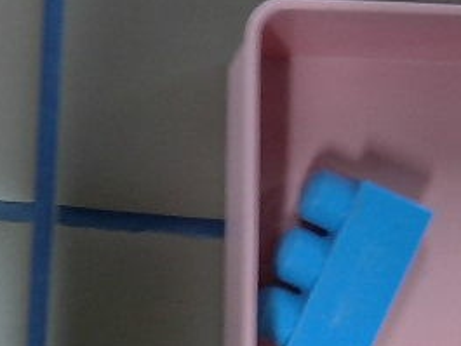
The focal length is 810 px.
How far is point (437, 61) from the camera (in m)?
0.408
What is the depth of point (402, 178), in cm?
41.5
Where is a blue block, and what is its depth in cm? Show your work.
Pixel: (341, 266)
Endpoints: (278, 247), (394, 299)
Size in the image = √((394 − 278)² + (299 − 247)²) = 127 px
Real size ≈ 6.1 cm
Depth = focal length × real size ÷ size in the image = 810 × 6.1 ÷ 127 = 38.9 cm
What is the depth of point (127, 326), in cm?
41.6
